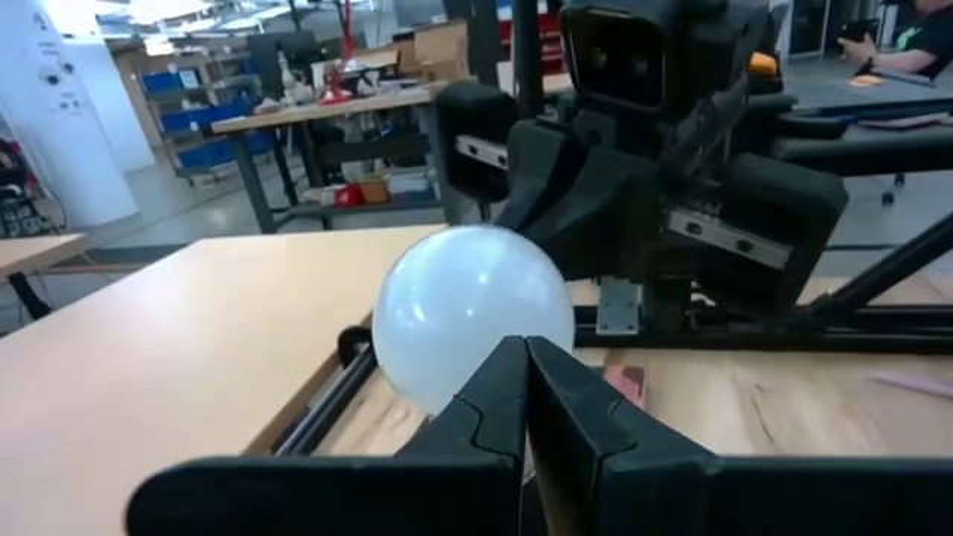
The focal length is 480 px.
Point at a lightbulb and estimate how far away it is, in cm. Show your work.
Position in the image: (474, 285)
Edges: (375, 352), (555, 268)
Size in the image = sqrt((555 - 375)^2 + (352 - 268)^2) = 199 px
Physical size ≈ 5.5 cm
Distance from the camera = focal length * physical size / size in the image = 480 * 5.5 / 199 = 13.3 cm
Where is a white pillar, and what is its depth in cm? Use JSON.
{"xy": [48, 110], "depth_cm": 415.4}
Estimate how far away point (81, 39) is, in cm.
473.3
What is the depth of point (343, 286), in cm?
87.4
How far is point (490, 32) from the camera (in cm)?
281.9
